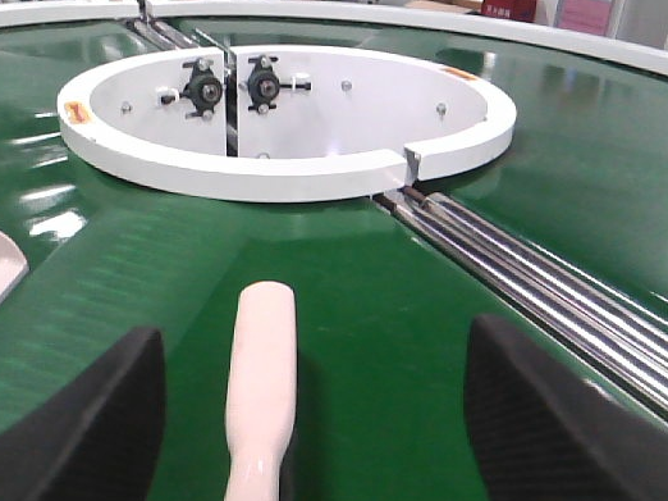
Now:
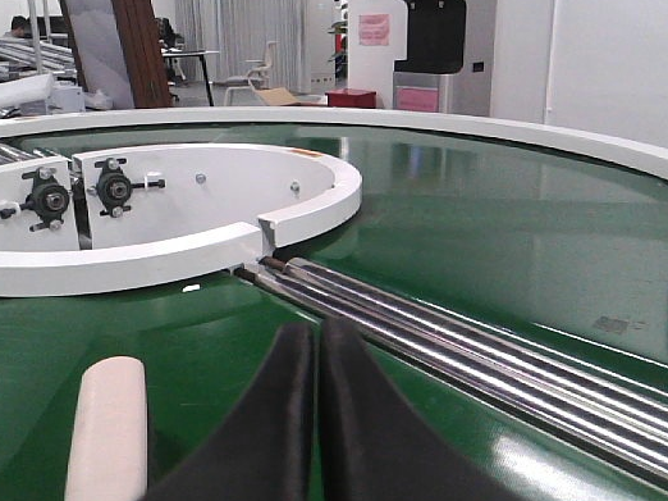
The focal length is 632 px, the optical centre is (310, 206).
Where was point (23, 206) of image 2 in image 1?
[182, 94]
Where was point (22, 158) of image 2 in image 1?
[182, 43]
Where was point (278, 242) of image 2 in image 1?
[421, 175]
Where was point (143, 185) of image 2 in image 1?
[291, 86]
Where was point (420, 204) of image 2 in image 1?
[574, 149]
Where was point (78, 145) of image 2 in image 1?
[231, 31]
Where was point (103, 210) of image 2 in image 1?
[250, 105]
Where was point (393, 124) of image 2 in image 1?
[558, 46]
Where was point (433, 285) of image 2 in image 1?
[576, 246]
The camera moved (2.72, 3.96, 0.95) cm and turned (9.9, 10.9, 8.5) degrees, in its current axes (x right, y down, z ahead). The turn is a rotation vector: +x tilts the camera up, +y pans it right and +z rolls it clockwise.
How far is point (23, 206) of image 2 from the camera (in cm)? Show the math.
In image 1: (182, 94)
Lens distortion: small
Corrected for the turn = (182, 94) rotated by (-9.9, -10.9, -8.5) degrees = (45, 231)
Shift in y = 231 - 206 = 25 px
Pixels from centre = 231 - 206 = 25 px
Depth = (focal length * move down - pixels from centre * move ahead) / shift = (632 * 3.96 - 25 * 0.95) / 25 = (2502.72 - 23.75) / 25 = 2478.97 / 25 = 99.2 cm
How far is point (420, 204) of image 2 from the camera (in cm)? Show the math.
In image 1: (574, 149)
Lens distortion: small
Corrected for the turn = (574, 149) rotated by (-9.9, -10.9, -8.5) degrees = (438, 231)
Shift in y = 231 - 204 = 27 px
Pixels from centre = 231 - 206 = 25 px
Depth = (focal length * move down - pixels from centre * move ahead) / shift = (632 * 3.96 - 25 * 0.95) / 27 = (2502.72 - 23.75) / 27 = 2478.97 / 27 = 91.8 cm
